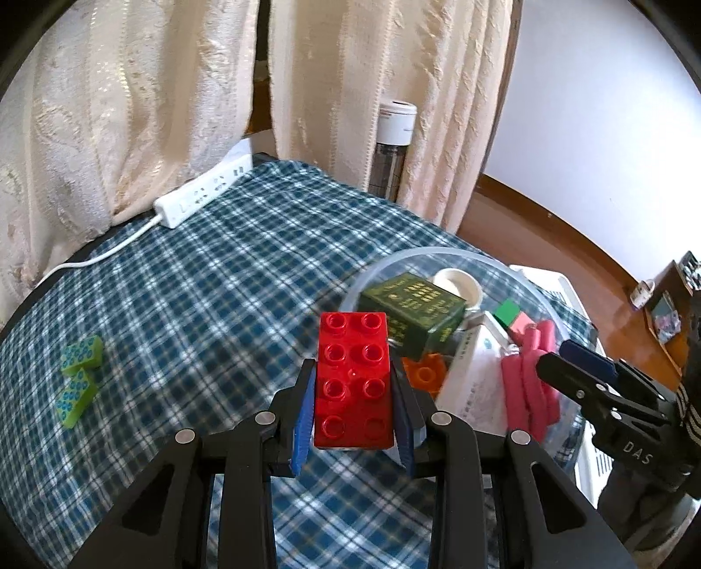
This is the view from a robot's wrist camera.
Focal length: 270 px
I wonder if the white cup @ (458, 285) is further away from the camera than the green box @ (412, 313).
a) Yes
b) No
a
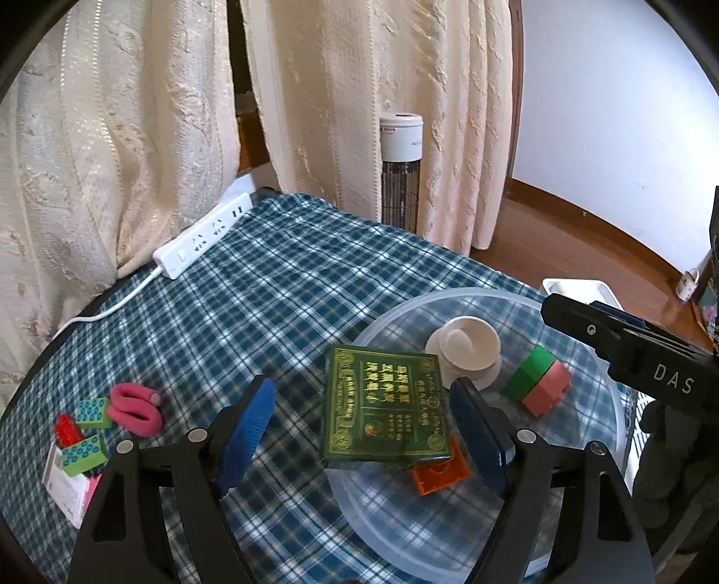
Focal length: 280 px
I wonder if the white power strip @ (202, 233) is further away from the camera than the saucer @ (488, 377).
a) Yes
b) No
a
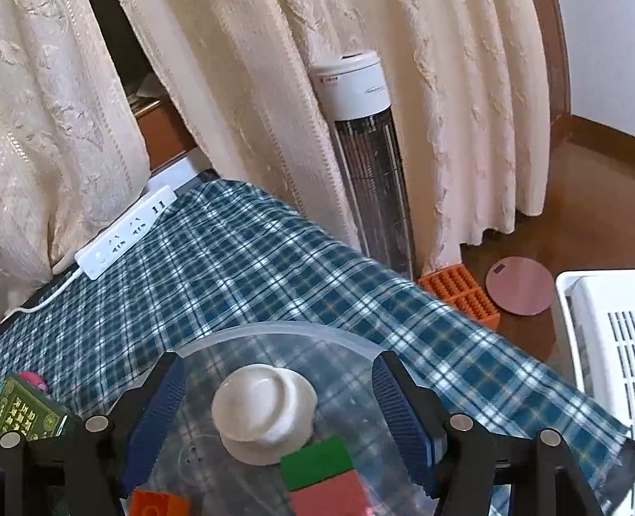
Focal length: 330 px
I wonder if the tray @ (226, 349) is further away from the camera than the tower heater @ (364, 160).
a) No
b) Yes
a
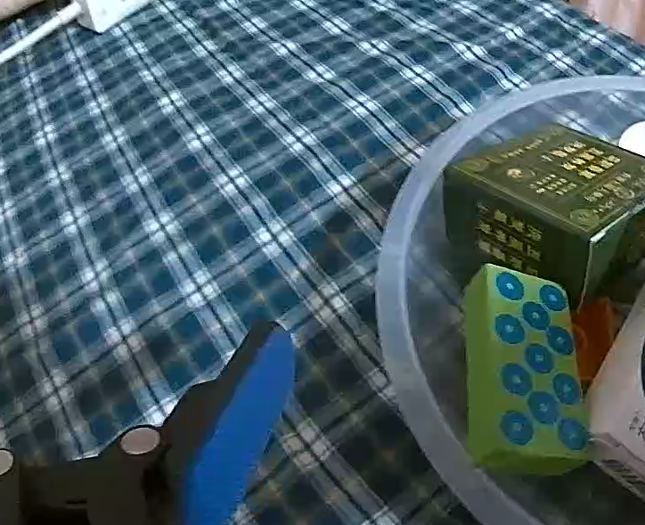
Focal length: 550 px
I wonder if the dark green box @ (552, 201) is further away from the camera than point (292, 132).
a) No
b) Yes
a
